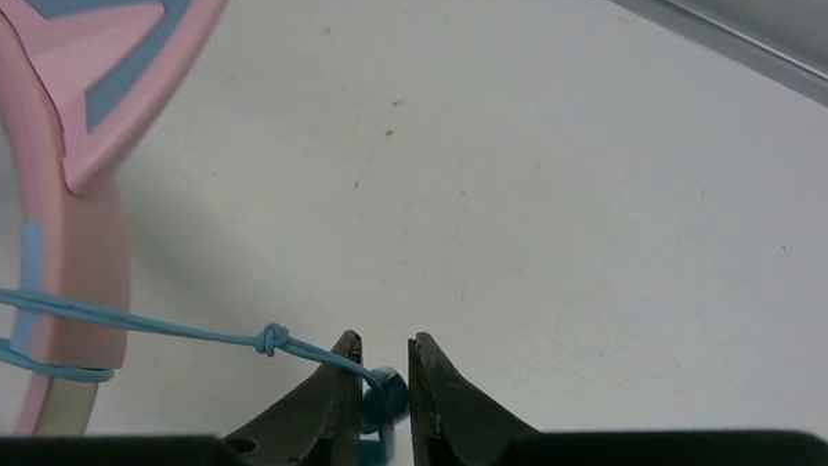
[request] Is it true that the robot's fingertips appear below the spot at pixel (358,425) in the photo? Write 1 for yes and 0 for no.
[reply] 0.
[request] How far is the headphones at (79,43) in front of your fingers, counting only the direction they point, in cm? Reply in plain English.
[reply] Counting only the direction the gripper points, the headphones at (79,43) is ahead of the jaw tips by 1.9 centimeters.
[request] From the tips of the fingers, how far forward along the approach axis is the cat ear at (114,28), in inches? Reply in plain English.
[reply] The axial distance from the jaws to the cat ear at (114,28) is 0.9 inches.
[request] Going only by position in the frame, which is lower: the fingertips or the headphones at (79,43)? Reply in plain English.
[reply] In the frame, the fingertips appear lower than the headphones at (79,43).
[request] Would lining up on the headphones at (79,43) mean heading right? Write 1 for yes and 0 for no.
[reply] 0
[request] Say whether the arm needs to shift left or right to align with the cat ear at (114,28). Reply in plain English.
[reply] With respect to the fingers, the cat ear at (114,28) is located on the left.
